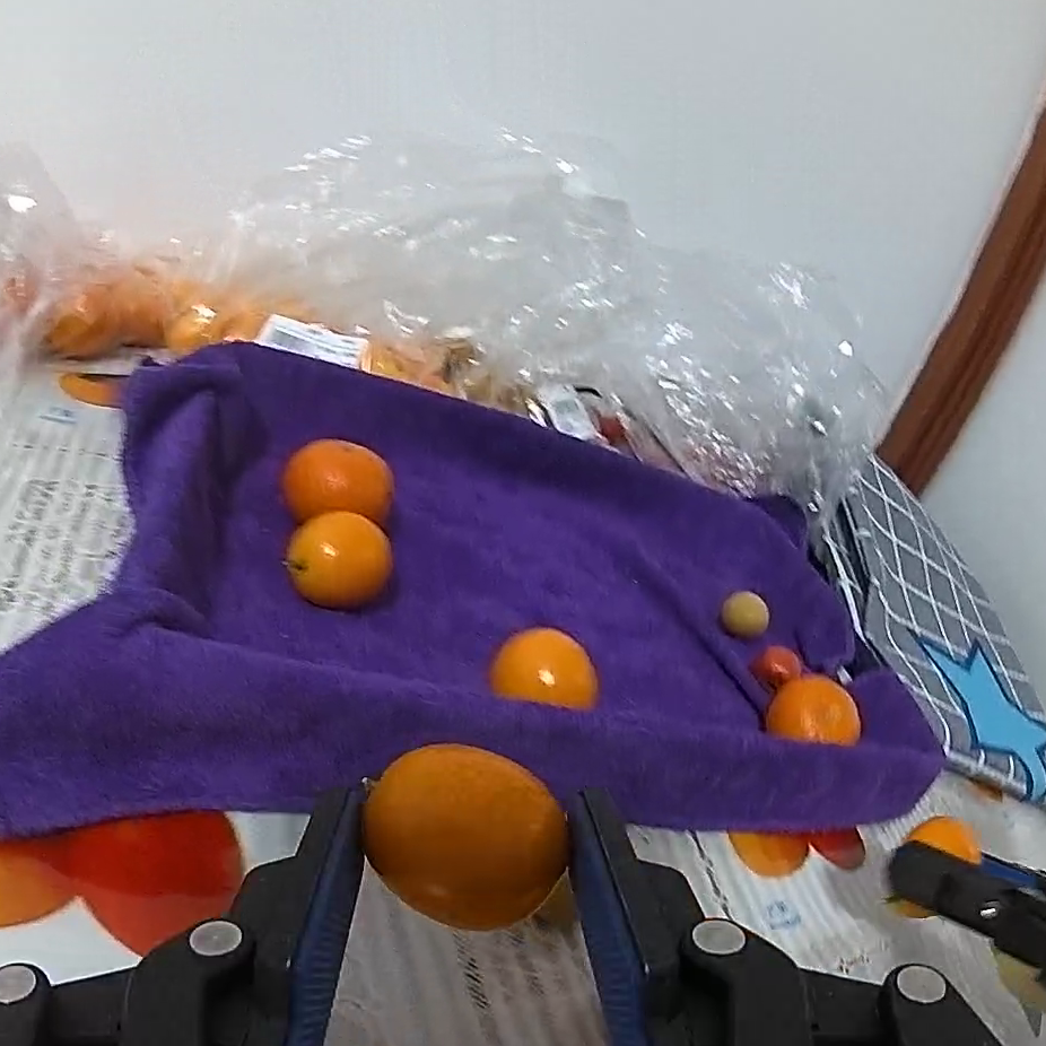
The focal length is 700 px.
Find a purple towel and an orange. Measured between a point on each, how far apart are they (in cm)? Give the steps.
Purple towel: at (195, 689), depth ≈ 14.4 cm
Orange: at (465, 836), depth ≈ 10.8 cm
Difference in the image plane ≈ 6.2 cm
Depth difference = 14.4 − 10.8 = 3.6 cm
Distance = √(difference in the image plane² + depth difference²) = √(6.2² + 3.6²) = 7.2 cm
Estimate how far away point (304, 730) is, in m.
0.158
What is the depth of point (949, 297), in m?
0.563
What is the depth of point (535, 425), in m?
0.348
